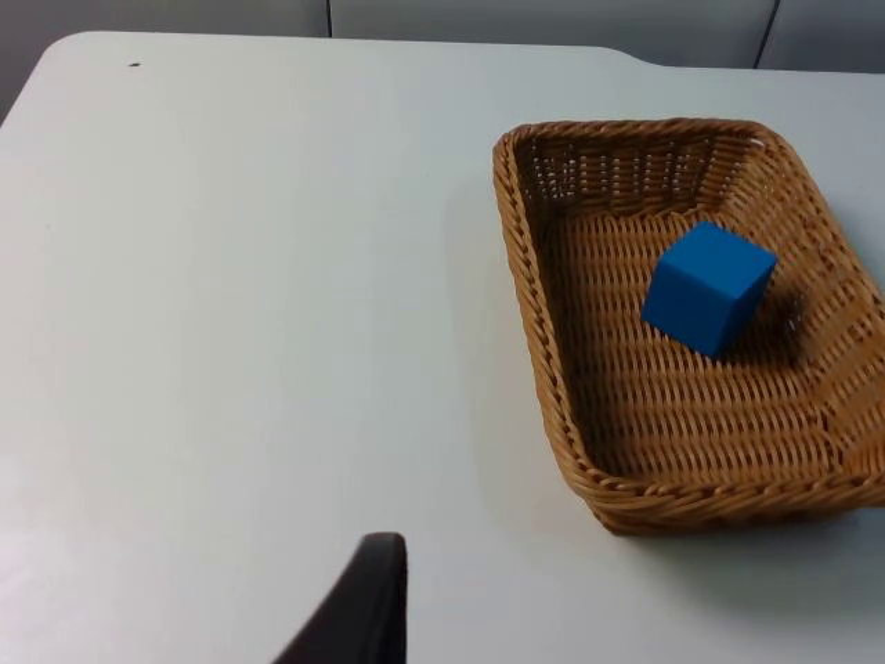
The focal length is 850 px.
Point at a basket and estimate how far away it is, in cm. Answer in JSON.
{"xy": [531, 313], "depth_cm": 46.6}
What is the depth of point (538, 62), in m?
0.748
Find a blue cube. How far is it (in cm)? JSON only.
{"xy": [707, 287], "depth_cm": 48.1}
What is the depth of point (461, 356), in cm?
52.2
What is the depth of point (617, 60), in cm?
75.7
